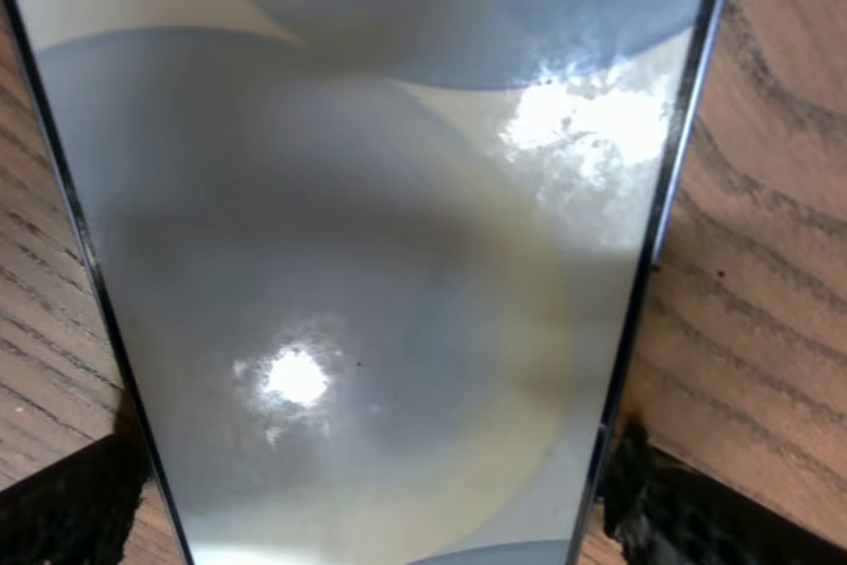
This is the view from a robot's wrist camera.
1. Is 10 cm more than the distance from the fingertips to the phone? Return a boolean.
True
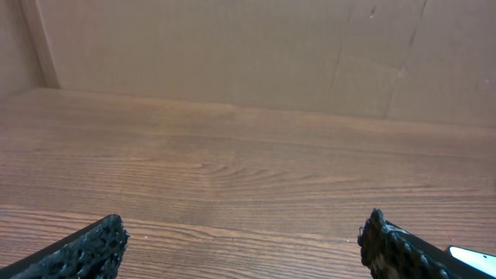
2. Is 58 cm more than the distance from the fingertips to the phone? Return a boolean.
True
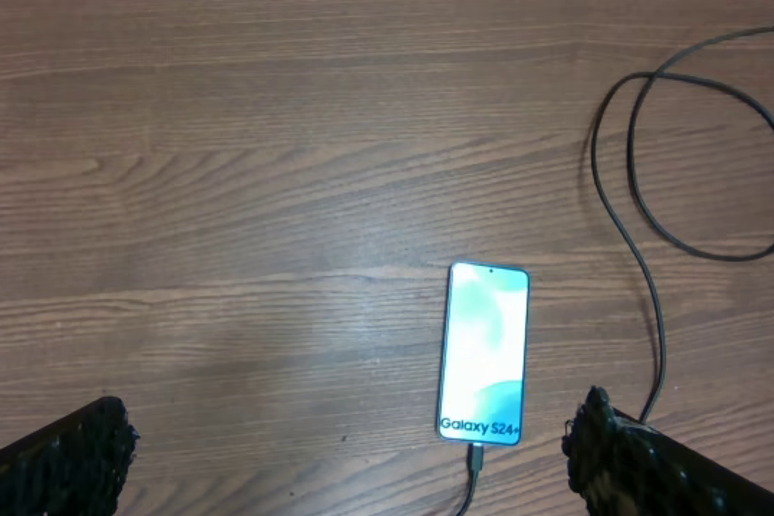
3. Is 20 cm more than the distance from the fingertips to the phone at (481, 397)? Return a boolean.
False
